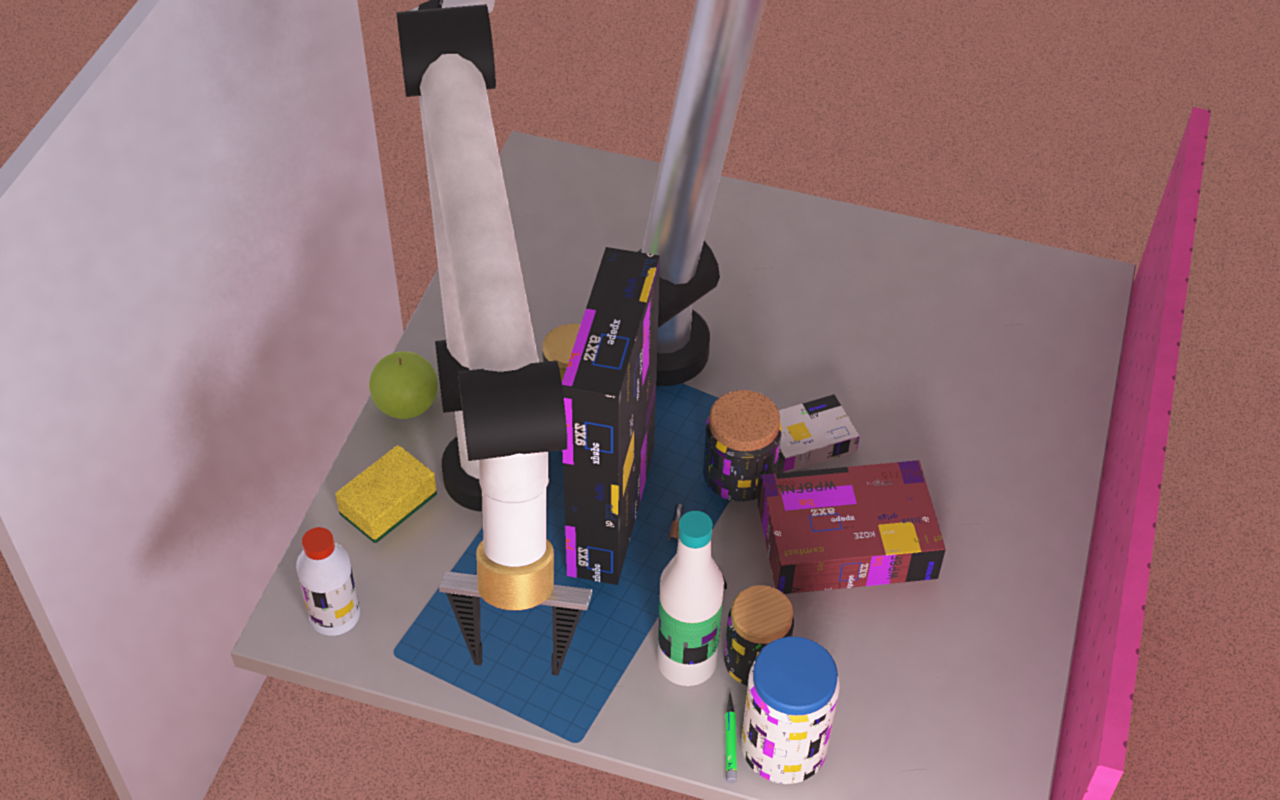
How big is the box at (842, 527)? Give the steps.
Actual size ≈ 17.9 cm
Endpoints: (764, 535), (936, 518)
Apparent size = √((936 − 764)² + (535 − 518)²) = 173 px
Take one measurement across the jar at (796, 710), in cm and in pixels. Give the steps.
Actual size ≈ 7.9 cm
Endpoints: (746, 704), (833, 715)
Apparent size = √((833 − 746)² + (715 − 704)²) = 88 px
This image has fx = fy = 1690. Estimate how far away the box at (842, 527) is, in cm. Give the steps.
Depth = focal length × actual size / apparent size = 1690 × 17.9 / 173 = 174.9 cm
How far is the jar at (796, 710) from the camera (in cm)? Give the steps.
Depth = focal length × actual size / apparent size = 1690 × 7.9 / 88 = 151.7 cm
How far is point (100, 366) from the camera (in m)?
1.724
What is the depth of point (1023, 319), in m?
2.007
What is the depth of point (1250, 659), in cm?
242.9
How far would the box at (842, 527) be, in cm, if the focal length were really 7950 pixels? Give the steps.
Depth = focal length × actual size / apparent size = 7950 × 17.9 / 173 = 822.6 cm
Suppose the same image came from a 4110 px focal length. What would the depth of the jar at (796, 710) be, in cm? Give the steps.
Depth = focal length × actual size / apparent size = 4110 × 7.9 / 88 = 369.0 cm
